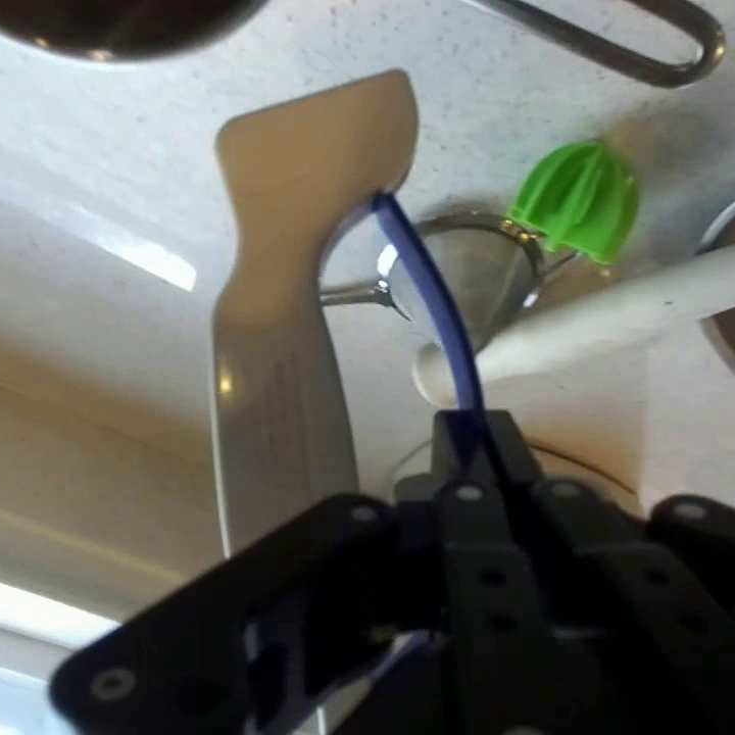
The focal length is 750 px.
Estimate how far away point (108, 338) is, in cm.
58.1
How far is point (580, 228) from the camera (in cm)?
36.9
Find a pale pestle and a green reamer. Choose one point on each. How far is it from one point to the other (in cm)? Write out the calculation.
Pale pestle: pixel (685, 291), depth ~ 37.3 cm
Green reamer: pixel (580, 199), depth ~ 35.8 cm
Difference across the image ~ 7.1 cm
Depth difference = 37.3 - 35.8 = 1.5 cm
Straight-line distance = sqrt(difference across the image**2 + depth difference**2) = sqrt(7.1**2 + 1.5**2) = 7.3 cm
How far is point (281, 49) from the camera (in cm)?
36.9
